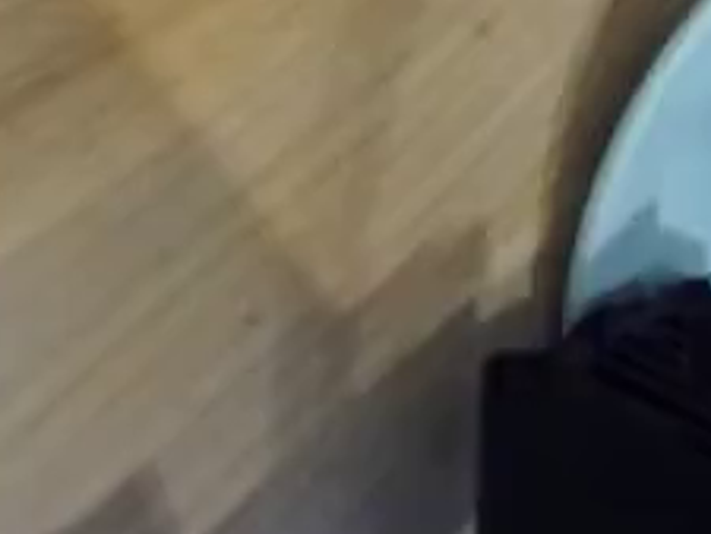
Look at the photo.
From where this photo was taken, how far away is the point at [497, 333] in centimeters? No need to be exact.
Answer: 17 centimetres
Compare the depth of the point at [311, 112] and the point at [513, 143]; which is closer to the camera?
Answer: The point at [311, 112]
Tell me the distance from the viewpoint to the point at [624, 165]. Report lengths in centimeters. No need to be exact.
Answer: 17 centimetres
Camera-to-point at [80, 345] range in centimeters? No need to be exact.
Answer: 11 centimetres
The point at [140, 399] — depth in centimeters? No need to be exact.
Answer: 12 centimetres
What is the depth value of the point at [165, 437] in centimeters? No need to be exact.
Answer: 12 centimetres
